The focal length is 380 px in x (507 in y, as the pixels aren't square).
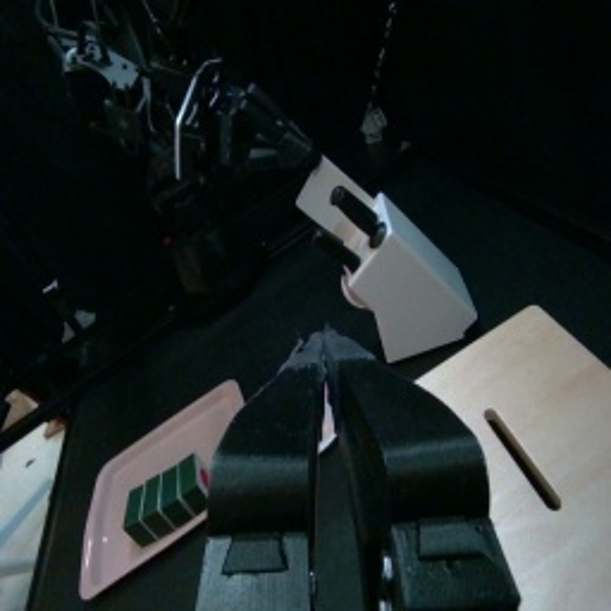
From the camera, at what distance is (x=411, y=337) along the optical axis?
42.7 centimetres

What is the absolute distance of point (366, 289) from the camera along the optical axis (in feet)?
1.328

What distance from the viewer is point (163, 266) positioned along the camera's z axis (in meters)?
0.771

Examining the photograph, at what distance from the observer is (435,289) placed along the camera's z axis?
1.322 feet

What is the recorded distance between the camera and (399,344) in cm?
43.0

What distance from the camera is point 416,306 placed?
41.1 centimetres
